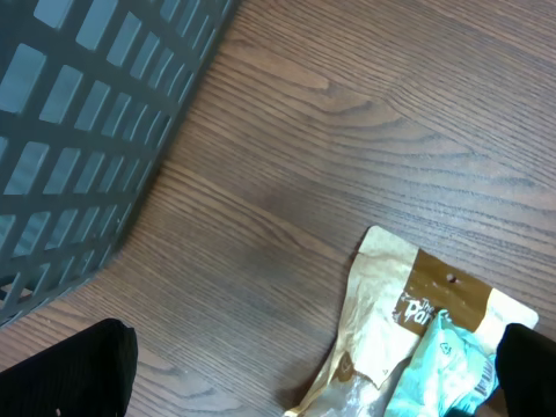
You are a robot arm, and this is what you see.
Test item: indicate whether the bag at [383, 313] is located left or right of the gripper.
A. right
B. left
A
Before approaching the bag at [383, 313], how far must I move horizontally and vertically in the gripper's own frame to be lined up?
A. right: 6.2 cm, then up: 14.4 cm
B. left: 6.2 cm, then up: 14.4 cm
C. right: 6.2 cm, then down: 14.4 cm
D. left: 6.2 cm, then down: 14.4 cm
C
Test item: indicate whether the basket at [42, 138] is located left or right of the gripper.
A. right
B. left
B
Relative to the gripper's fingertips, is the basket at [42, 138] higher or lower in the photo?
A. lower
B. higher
B
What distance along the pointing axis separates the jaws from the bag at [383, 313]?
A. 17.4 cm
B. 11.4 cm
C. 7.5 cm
A
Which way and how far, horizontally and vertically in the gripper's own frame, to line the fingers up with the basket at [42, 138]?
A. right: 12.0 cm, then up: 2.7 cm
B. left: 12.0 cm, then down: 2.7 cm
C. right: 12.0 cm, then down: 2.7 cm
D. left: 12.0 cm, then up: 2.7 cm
D
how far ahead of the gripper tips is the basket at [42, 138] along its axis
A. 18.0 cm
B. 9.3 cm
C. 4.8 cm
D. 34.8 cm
B
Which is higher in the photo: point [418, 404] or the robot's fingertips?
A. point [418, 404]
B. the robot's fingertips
B
